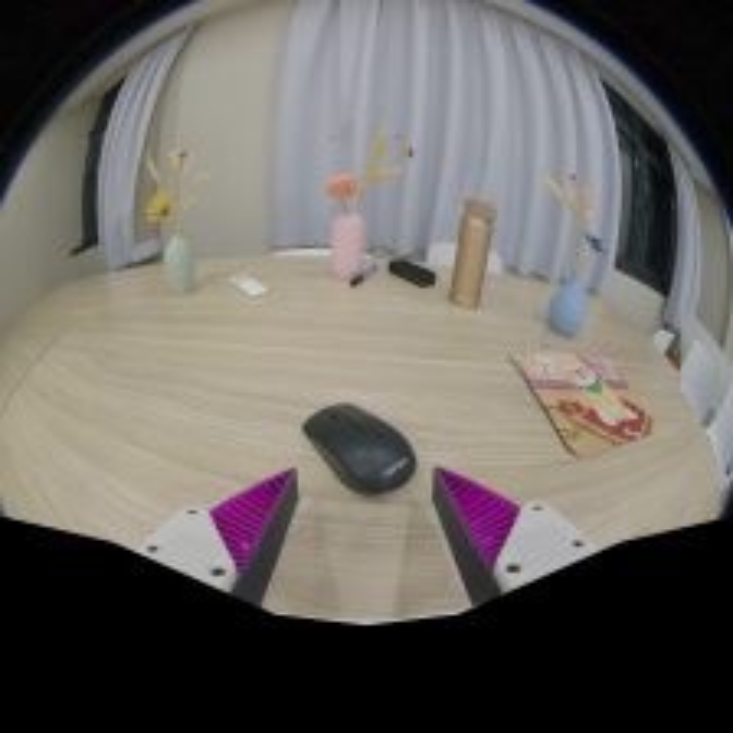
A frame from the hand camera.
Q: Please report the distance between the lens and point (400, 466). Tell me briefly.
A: Depth: 205 millimetres.
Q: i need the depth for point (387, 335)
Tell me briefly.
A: Looks like 424 millimetres.
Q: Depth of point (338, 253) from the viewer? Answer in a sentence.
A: The depth is 581 millimetres.
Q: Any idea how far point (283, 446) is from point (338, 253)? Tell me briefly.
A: Somewhere around 460 millimetres.
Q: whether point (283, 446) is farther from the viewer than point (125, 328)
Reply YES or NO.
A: NO
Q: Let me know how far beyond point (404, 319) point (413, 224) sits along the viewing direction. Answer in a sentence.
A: It's 522 millimetres farther away.
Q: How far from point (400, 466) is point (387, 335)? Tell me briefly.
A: Best guess: 250 millimetres.
